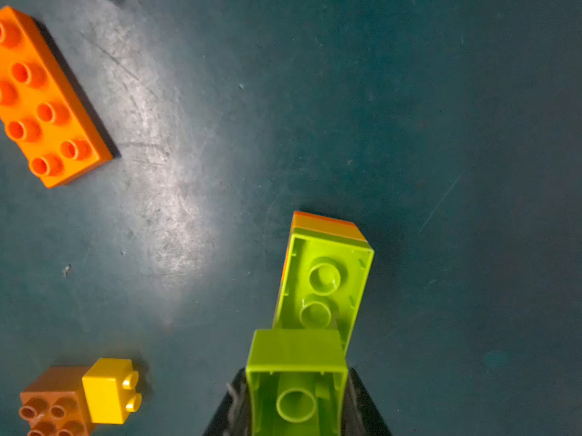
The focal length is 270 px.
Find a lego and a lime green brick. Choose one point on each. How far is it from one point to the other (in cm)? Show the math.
Lego: at (1, 50), depth ≈ 11.6 cm
Lime green brick: at (297, 364), depth ≈ 8.6 cm
Offset in the image plane ≈ 17.0 cm
Depth offset = 11.6 − 8.6 = 3.0 cm
Total distance = √(offset in the image plane² + depth offset²) = √(17.0² + 3.0²) = 17.3 cm
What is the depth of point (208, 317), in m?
0.161
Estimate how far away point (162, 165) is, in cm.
13.9
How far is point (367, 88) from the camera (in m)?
0.130
